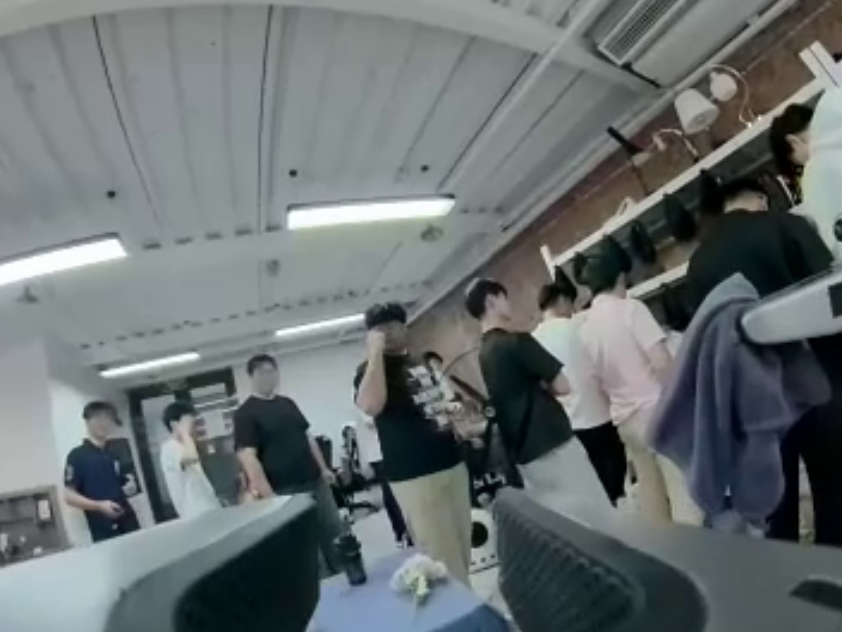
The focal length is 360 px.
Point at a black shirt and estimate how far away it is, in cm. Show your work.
Position in the image: (520, 372)
Edges: (509, 332), (548, 450)
Apparent span = sqrt((548 - 509)^2 + (450 - 332)^2) = 124 px
Actual span ≈ 54.8 cm
Distance = focal length * actual span / apparent span = 360 * 54.8 / 124 = 159.1 cm
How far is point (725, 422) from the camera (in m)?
0.182
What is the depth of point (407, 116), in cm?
210.1
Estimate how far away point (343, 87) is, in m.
1.731
